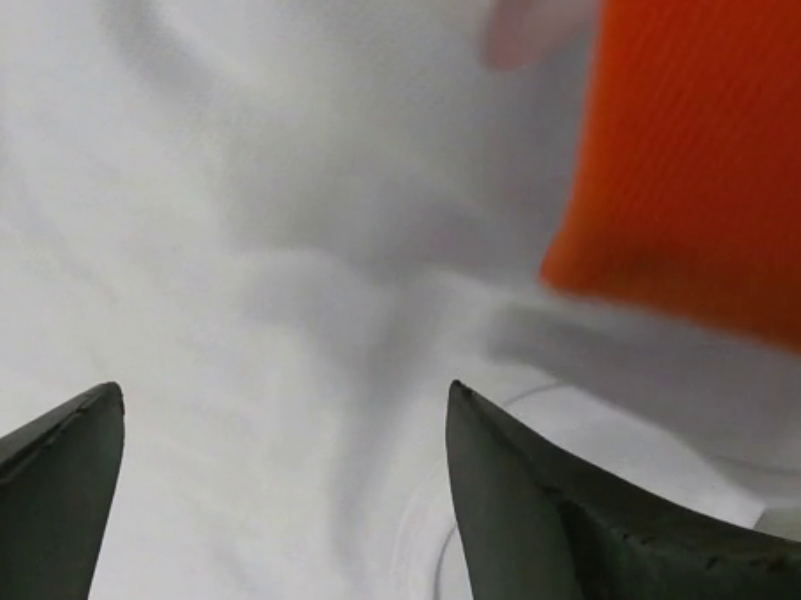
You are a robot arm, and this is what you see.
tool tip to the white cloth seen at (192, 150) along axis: 0.05 m.
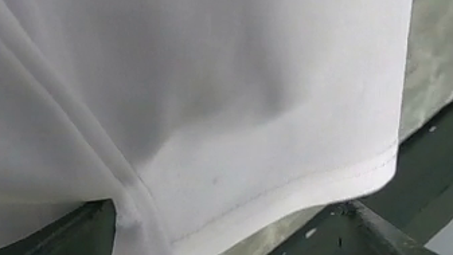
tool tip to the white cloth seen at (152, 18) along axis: 0.02 m.
